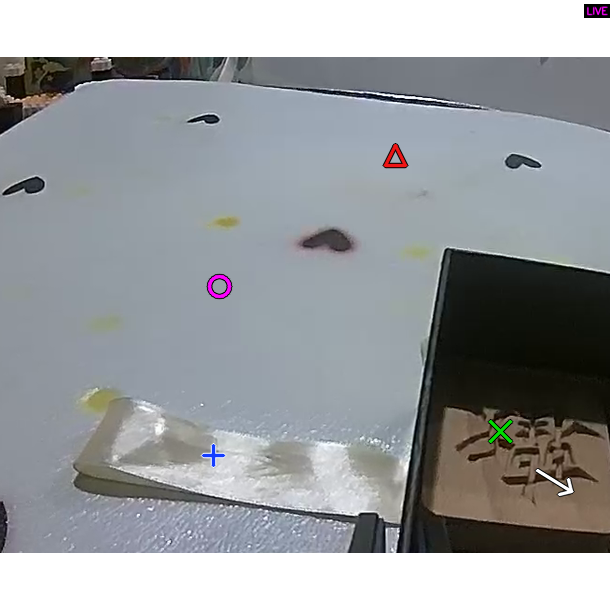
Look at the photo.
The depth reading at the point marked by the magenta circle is 13.8 inches.
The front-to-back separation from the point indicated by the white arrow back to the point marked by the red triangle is 11.7 inches.
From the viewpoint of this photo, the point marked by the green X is 9.1 inches away.
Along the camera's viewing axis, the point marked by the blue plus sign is 9.8 inches out.
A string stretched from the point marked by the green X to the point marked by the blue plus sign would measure 4.1 inches.
